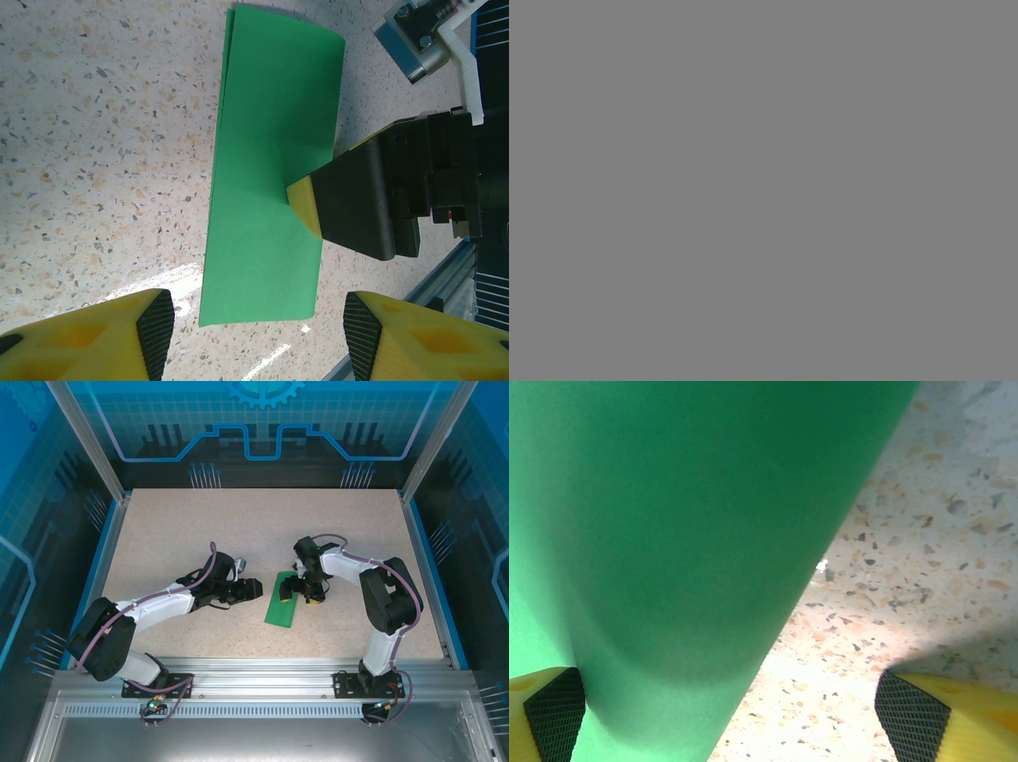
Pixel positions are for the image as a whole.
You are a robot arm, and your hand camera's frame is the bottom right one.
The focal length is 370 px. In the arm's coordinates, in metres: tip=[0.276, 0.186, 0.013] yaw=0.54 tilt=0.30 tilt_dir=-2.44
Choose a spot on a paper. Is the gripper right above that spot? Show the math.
Paper: at (672, 507)
Going straight down, the gripper lands at: (740, 667)
Offset right in the image ≈ -0.014 m
Offset up in the image ≈ 0.046 m
Image right, in the arm's axes = (cos(yaw), sin(yaw)) = (cos(0.54), sin(0.54)) = (0.858, 0.514)
Image up, in the arm's axes = (-sin(yaw), cos(yaw)) = (-0.514, 0.858)
Move = offset right * image right + offset up * image up = -0.014 * (0.858, 0.514) + 0.046 * (-0.514, 0.858) = (-0.036, 0.032) m
Target = tip + move = (0.276, 0.186) + (-0.036, 0.032) = (0.240, 0.218) m
Distance to move = sqrt((-0.036)^2 + 0.032^2) = 0.048 m
Lined up (within 0.02 m)? 0.048 >= 0.02, so no
